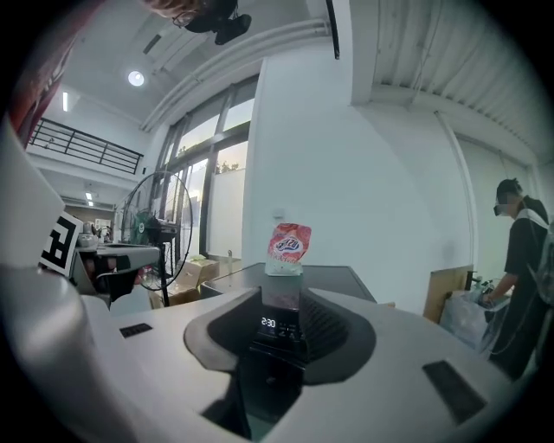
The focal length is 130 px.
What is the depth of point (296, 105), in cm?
124.3
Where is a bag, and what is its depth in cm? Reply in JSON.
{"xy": [289, 242], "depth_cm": 64.8}
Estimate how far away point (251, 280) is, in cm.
52.5
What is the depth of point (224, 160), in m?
1.999
